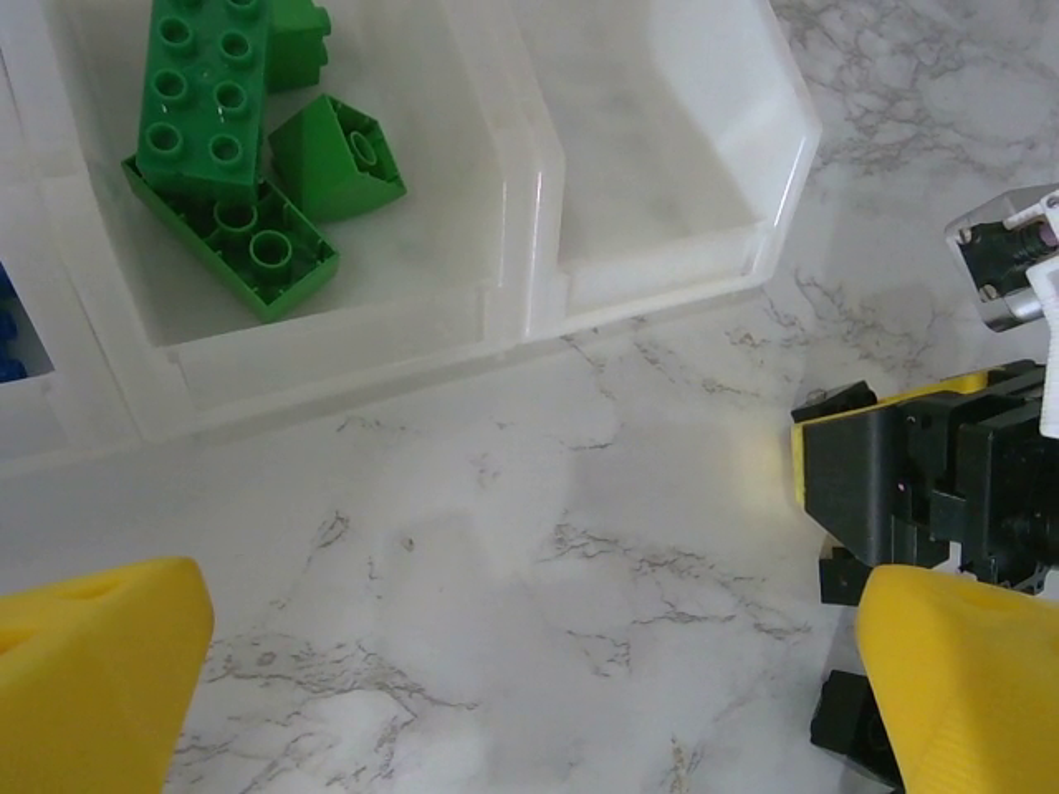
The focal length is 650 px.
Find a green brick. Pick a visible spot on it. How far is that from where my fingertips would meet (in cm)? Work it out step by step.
Where the fingertips would meet: at (533, 596), depth ≈ 9.5 cm
Green brick: at (258, 247), depth ≈ 21.4 cm
Forward = object depth - fingertip depth = 21.4 - 9.5 = 11.9 cm
Right of the fingertips ≈ -9.0 cm
Down from the fingertips ≈ -7.8 cm
Distance = √(forward² + right² + down²) = √(11.9² + (-9.0)² + (-7.8)²) = 16.8 cm
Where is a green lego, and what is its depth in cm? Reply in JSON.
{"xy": [333, 157], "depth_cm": 22.0}
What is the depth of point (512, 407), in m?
0.254
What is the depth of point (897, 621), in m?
0.085
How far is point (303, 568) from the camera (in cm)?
21.7
